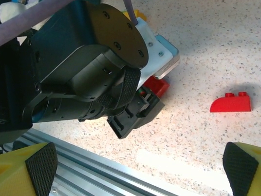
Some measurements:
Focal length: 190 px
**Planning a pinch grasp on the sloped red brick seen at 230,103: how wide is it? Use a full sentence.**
The breadth of the sloped red brick seen at 230,103 is about 1.0 inches.

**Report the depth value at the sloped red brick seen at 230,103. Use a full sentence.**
In this image, the depth of the sloped red brick seen at 230,103 is roughly 9.3 inches.

